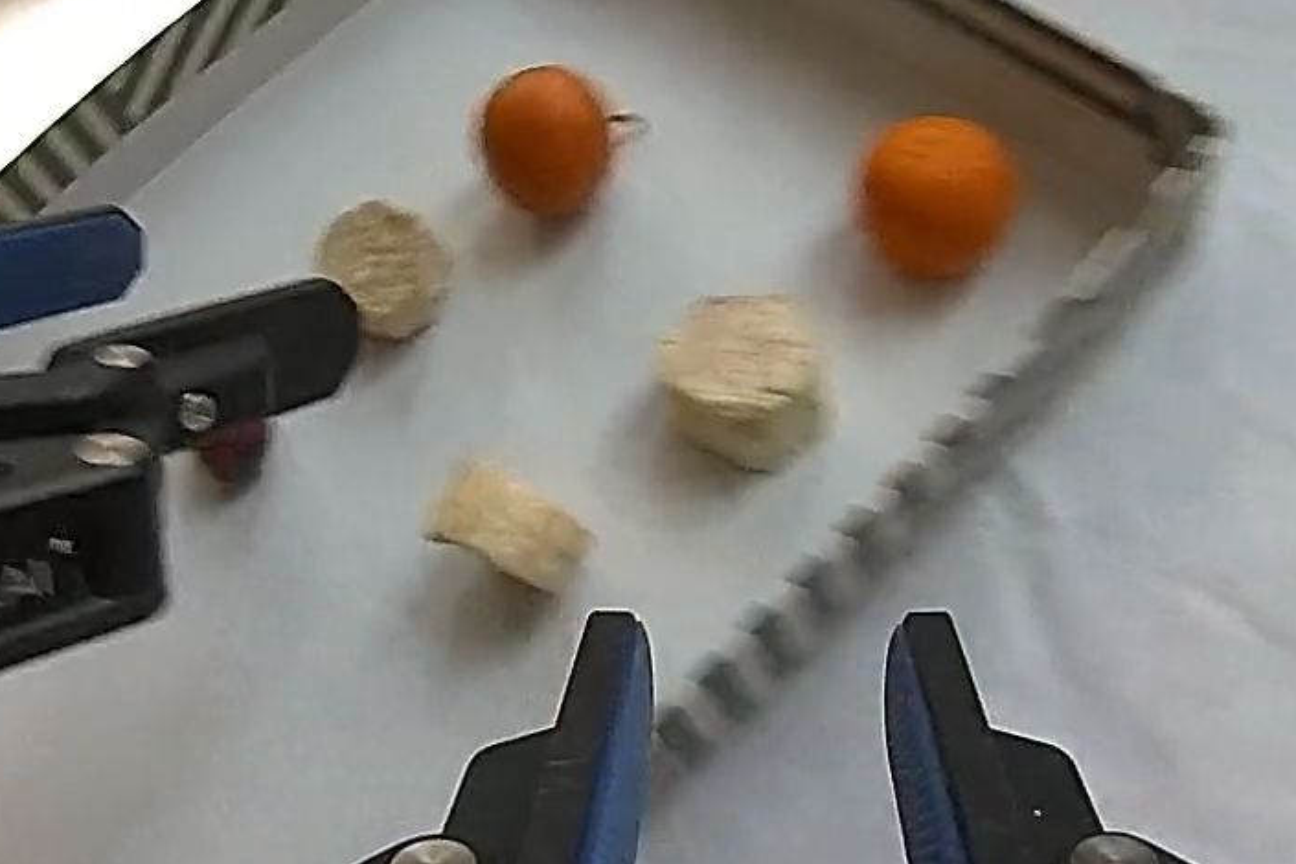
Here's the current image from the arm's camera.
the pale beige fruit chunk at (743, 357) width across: 1 inch
